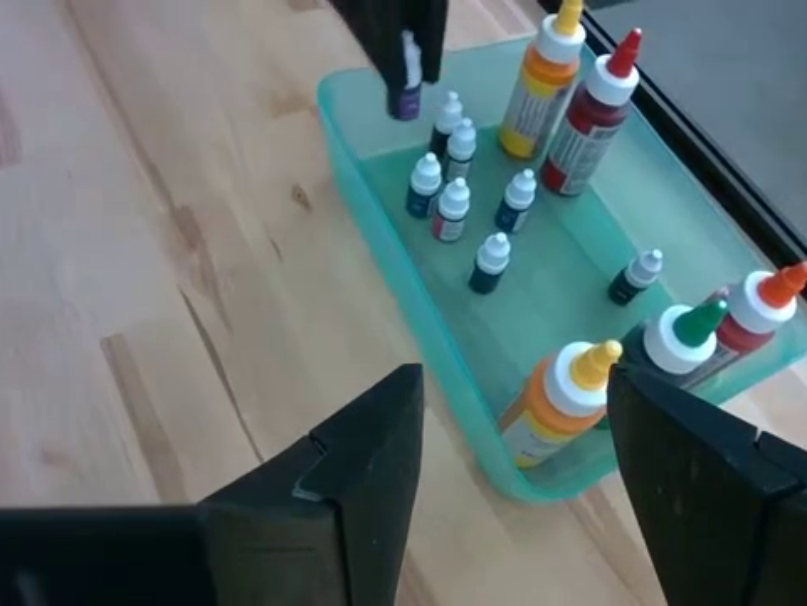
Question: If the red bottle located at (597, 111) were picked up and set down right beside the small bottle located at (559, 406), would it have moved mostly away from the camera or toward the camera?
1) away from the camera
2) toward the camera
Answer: 2)

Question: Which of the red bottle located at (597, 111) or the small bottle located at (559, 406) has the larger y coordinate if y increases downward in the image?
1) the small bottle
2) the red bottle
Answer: 1)

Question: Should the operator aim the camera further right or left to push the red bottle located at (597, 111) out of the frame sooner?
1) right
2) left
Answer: 2)

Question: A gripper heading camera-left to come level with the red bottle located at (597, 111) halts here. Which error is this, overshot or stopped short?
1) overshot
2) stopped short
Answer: 1)

